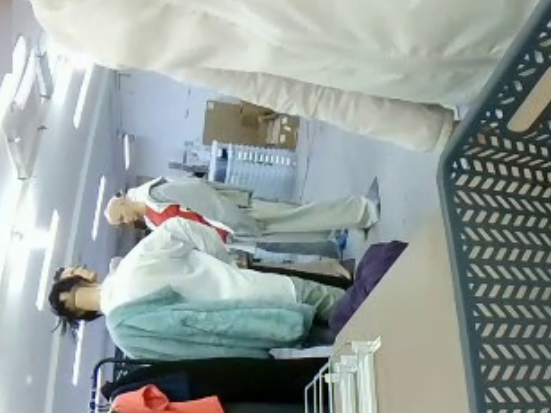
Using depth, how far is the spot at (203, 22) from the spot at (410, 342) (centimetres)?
50.3
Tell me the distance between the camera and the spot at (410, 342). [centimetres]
87.1
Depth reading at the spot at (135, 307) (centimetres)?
199.5
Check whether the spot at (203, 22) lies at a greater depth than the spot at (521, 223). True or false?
true
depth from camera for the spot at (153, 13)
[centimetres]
65.1
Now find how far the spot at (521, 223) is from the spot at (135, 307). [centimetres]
163.9
